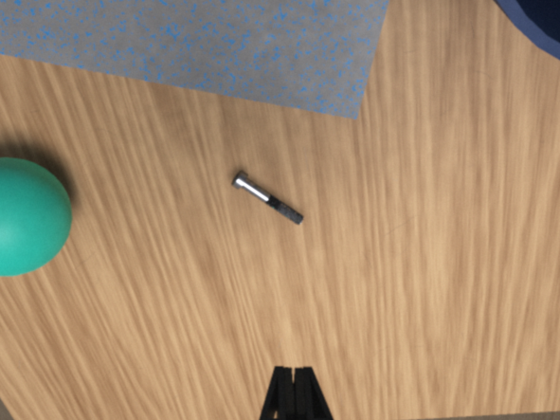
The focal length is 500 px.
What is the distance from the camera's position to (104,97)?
0.234 m

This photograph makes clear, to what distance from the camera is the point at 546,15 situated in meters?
0.144

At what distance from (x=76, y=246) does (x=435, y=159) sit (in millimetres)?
199

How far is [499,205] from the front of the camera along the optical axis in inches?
10.04

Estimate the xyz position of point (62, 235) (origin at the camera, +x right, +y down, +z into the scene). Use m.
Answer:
(-0.103, 0.012, 0.233)

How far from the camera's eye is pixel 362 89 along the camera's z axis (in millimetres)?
225

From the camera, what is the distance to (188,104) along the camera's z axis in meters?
0.234

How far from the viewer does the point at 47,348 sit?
321 mm

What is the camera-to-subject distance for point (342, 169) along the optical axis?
0.814ft

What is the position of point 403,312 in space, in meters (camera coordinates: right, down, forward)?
(0.072, 0.060, 0.293)

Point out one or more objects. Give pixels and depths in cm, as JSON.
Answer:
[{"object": "bolt", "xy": [265, 197], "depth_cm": 24.9}, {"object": "ball", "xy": [5, 216], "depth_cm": 21.0}]

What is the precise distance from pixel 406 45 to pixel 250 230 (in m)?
0.120

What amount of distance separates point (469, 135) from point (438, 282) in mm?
87

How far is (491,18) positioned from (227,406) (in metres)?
0.281

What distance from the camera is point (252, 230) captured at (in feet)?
0.881
